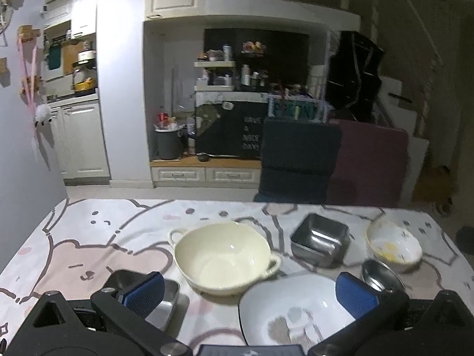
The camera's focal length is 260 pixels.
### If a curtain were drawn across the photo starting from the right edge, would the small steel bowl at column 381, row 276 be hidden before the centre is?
yes

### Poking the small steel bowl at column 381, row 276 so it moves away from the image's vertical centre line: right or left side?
left

